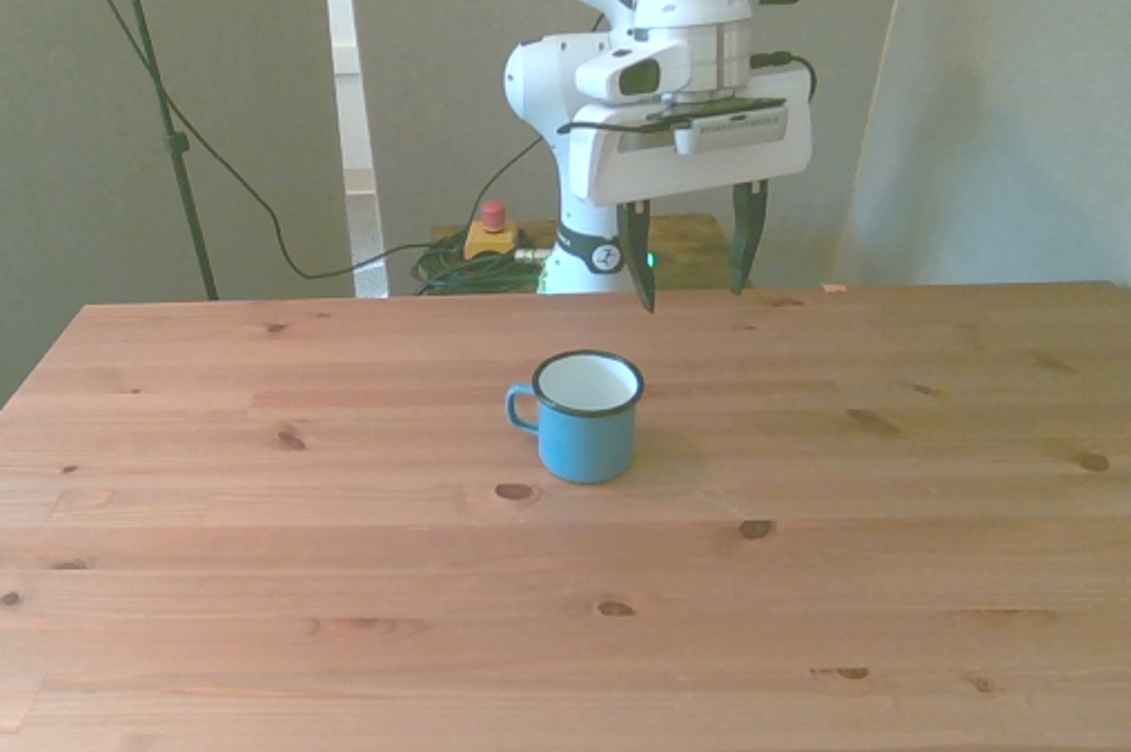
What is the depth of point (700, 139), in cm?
66.2
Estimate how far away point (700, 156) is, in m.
0.667
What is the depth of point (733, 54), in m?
0.618
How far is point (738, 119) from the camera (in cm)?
66.6
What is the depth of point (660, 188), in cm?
66.9
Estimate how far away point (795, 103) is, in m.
0.670
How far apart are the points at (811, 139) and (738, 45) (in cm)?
11.5
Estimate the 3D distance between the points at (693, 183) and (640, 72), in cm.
10.4
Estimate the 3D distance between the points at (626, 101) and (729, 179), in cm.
11.7
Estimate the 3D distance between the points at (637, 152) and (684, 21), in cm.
9.6
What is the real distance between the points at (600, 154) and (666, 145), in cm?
5.6
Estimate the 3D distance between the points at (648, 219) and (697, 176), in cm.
4.9
